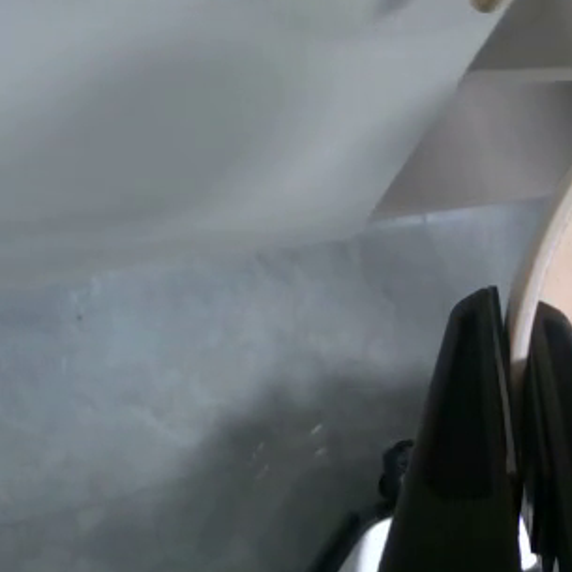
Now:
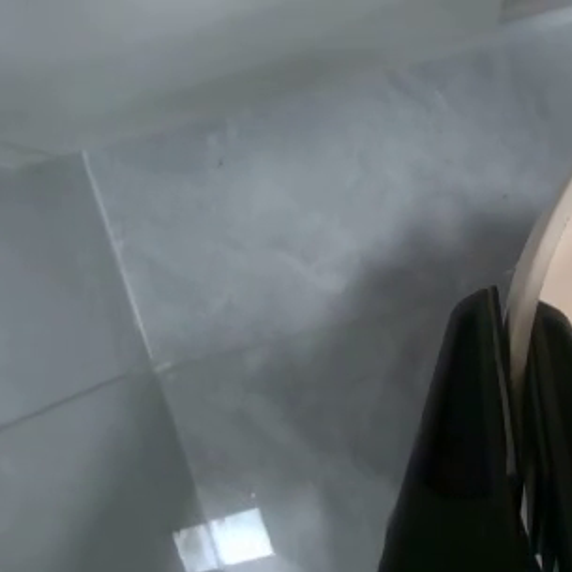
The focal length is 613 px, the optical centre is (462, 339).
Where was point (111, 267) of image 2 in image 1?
out of view
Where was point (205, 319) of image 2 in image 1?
[35, 477]
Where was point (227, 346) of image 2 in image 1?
[58, 505]
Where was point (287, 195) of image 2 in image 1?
[147, 352]
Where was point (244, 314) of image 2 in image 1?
[83, 470]
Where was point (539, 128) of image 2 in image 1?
[385, 305]
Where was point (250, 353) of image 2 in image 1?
[84, 513]
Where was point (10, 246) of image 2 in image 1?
out of view
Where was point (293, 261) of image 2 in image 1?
[145, 416]
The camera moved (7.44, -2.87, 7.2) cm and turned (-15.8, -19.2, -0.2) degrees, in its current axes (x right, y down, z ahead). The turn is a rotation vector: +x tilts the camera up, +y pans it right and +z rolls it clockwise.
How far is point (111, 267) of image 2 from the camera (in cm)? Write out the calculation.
Match in image 1: out of view, so can't triangulate
Estimated depth ≈ 63.4 cm
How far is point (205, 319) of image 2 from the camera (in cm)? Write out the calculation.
Match in image 1: (35, 477)
Lens distortion: too large to triangulate
Estimated depth ≈ 66.2 cm
